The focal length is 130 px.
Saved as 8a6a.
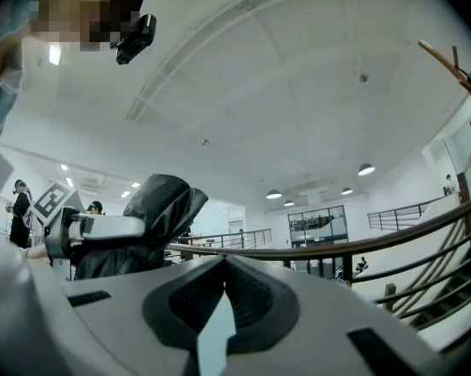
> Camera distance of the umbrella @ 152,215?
0.5 ft
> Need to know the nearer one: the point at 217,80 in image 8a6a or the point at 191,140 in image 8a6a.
The point at 217,80 in image 8a6a
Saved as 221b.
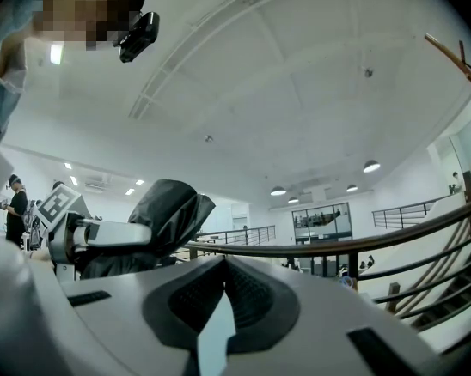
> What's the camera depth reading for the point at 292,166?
16.8 ft
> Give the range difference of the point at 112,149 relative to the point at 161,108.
-1.4 ft
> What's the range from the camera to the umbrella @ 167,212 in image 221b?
0.5 ft
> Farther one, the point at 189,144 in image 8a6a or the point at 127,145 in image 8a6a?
The point at 189,144 in image 8a6a
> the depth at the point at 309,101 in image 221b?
8.0 ft
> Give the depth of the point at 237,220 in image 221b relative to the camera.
19.6 ft
